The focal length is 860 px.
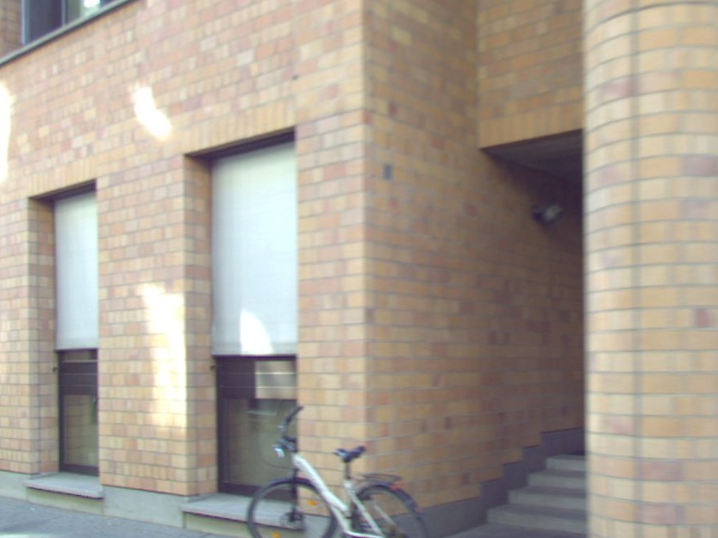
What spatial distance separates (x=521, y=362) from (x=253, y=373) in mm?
2576

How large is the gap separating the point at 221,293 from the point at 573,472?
12.5ft

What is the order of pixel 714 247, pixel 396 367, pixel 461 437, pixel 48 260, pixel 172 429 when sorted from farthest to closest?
pixel 48 260 > pixel 172 429 > pixel 461 437 > pixel 396 367 > pixel 714 247

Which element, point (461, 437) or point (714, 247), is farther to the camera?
point (461, 437)

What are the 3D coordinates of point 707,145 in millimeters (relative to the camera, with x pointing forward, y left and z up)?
(5010, -2035, 700)

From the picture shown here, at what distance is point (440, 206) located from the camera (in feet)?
24.5

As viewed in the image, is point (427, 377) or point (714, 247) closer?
point (714, 247)

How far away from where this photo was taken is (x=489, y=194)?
8085 millimetres

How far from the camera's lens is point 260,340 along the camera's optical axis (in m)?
7.76

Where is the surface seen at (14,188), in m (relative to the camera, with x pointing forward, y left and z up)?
(10.42, 4.02, 0.90)

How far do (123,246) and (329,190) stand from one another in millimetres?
2854

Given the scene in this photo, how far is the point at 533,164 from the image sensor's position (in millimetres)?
8681

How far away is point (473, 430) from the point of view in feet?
24.8

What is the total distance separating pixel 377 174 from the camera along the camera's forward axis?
6.84 m

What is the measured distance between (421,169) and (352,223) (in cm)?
91

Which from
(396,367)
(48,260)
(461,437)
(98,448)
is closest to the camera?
(396,367)

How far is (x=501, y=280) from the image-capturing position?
26.6 ft

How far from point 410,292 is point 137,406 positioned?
10.3ft

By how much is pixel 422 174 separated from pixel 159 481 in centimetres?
376

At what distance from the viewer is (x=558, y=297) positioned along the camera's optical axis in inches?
351

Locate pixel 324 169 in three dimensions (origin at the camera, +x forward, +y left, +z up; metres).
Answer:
(6.96, 0.26, 0.76)

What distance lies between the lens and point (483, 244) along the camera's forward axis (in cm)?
796

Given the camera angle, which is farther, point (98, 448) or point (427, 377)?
point (98, 448)
